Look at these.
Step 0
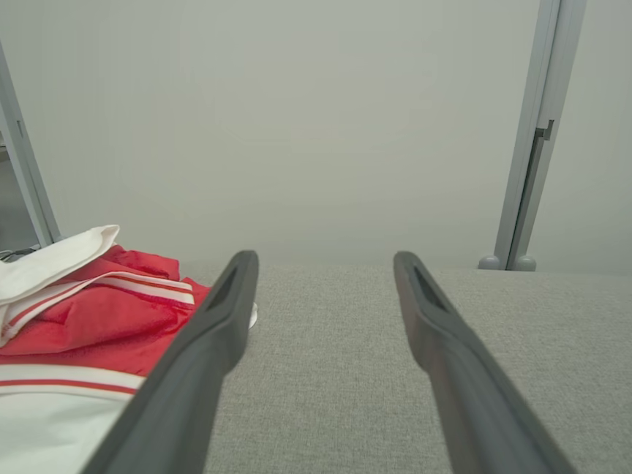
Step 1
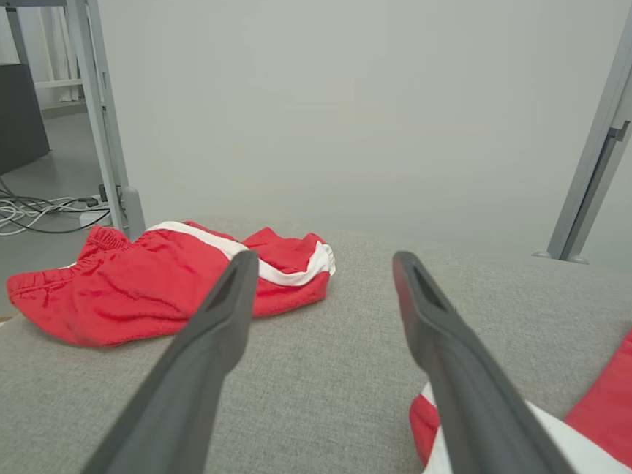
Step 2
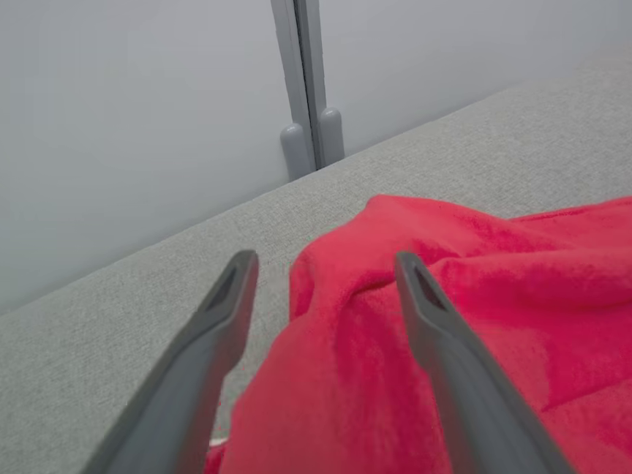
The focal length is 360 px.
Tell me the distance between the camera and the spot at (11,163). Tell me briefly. Estimated at 0.422 m.
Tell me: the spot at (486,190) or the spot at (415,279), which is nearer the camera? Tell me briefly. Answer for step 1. The spot at (415,279) is nearer the lens.
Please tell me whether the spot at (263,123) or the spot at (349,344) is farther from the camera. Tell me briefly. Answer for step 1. Looks like the spot at (263,123).
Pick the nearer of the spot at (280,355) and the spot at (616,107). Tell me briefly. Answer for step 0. The spot at (280,355) is closer to the camera.
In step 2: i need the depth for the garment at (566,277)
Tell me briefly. Approximately 0.152 m.
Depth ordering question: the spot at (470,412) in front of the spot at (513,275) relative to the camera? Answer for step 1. yes
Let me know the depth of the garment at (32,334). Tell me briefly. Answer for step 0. Maybe 0.244 m.
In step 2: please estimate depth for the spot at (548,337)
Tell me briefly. I'd estimate 0.161 m.
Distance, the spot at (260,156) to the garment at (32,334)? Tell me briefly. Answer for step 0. Looks like 0.515 m.
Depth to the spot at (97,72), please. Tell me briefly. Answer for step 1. About 0.825 m from the camera.
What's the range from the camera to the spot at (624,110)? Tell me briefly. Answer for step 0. Its depth is about 0.555 m.
